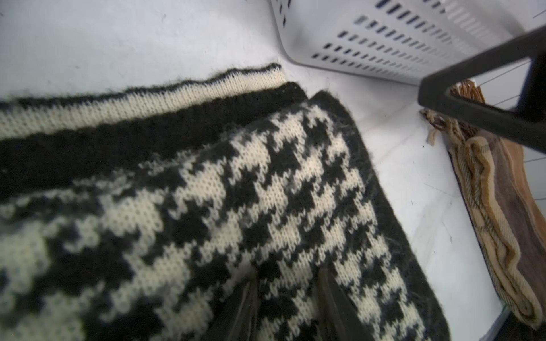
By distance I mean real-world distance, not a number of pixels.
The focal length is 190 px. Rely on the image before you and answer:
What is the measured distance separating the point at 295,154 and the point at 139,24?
4.31 inches

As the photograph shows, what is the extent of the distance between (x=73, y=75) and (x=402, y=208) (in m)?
0.25

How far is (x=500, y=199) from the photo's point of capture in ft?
0.83

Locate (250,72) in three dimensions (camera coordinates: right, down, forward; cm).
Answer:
(-1.8, -6.2, 12.9)

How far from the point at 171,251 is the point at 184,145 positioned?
1.91 inches

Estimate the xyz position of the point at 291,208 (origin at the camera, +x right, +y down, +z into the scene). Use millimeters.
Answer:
(7, 18, 93)

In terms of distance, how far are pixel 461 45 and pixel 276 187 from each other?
210mm

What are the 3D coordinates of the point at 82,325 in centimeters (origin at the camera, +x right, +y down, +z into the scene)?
(-6.3, 4.7, 6.2)

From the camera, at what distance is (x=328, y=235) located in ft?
0.32

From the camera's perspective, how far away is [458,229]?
0.793 feet

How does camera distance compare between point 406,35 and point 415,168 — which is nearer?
point 406,35

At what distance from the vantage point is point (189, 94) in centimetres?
10.7

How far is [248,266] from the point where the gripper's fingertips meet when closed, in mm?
22

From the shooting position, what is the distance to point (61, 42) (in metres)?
0.09

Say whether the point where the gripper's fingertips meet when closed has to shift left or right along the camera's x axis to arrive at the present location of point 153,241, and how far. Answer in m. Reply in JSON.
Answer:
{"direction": "left", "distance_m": 0.046}

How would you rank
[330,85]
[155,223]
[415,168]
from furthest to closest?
1. [415,168]
2. [330,85]
3. [155,223]

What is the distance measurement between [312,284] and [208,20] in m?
0.16

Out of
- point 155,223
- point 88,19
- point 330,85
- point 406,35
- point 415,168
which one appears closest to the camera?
point 155,223

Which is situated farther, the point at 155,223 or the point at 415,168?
the point at 415,168

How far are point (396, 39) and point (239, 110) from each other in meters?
0.13

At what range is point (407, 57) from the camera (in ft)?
0.57

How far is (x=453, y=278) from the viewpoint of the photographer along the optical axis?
0.692 feet

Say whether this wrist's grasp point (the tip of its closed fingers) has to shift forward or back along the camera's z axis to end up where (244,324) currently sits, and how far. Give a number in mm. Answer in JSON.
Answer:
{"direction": "back", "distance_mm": 30}

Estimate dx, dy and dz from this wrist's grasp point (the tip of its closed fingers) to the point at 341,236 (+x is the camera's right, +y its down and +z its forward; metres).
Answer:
(0.034, -0.017, 0.006)

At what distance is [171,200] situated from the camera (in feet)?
0.25

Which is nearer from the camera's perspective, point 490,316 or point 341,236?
point 341,236

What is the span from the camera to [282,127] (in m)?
0.10
